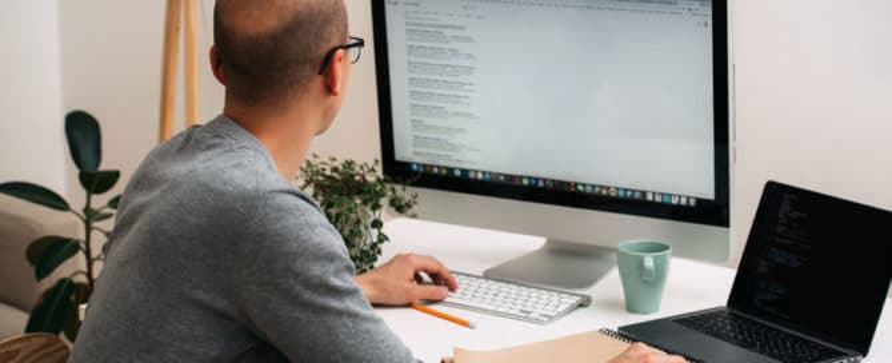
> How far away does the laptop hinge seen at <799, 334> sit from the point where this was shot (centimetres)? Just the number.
232.5
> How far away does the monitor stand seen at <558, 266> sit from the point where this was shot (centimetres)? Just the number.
267.4
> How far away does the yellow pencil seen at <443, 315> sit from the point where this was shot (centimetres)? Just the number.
246.3
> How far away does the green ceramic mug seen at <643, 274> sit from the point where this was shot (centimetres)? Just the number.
243.8
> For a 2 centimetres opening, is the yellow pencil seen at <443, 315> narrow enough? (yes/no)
Yes
